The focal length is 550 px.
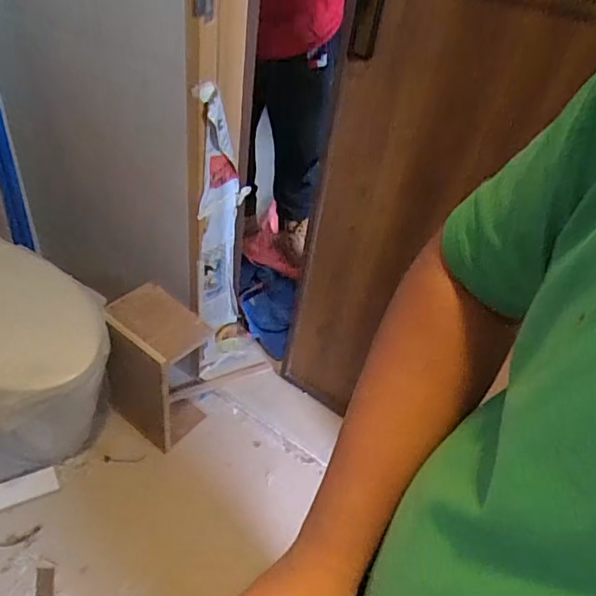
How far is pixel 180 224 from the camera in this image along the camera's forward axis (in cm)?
167.1

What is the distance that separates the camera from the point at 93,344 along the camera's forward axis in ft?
3.850

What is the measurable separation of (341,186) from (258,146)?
3.779 ft

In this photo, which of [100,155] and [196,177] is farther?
[100,155]

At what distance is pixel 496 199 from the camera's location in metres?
0.348

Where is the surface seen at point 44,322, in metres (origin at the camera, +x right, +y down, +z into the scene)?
(-0.573, 0.055, 1.197)

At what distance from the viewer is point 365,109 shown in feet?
3.469

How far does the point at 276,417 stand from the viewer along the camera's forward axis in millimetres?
1610

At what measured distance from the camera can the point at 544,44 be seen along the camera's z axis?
0.858 meters

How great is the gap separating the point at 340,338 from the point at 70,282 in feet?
2.320

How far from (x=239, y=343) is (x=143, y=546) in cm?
66.9

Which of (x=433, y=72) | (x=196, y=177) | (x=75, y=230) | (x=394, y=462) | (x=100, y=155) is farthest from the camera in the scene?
(x=75, y=230)

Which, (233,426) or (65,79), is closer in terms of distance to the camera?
(65,79)

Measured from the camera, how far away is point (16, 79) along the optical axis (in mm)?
1291

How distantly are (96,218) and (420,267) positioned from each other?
139.9 cm

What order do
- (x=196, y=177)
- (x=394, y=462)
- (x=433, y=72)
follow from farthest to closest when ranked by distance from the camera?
(x=196, y=177) > (x=433, y=72) > (x=394, y=462)

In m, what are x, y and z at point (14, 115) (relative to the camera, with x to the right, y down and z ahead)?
(-0.705, -0.450, 1.367)

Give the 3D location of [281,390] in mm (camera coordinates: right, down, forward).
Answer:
(-53, 284, 1669)

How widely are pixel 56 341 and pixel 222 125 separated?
1.900ft

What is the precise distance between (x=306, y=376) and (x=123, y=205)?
722 millimetres

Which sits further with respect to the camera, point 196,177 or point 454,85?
point 196,177

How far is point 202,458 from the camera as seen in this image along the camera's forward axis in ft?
4.943

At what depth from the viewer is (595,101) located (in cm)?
25.9
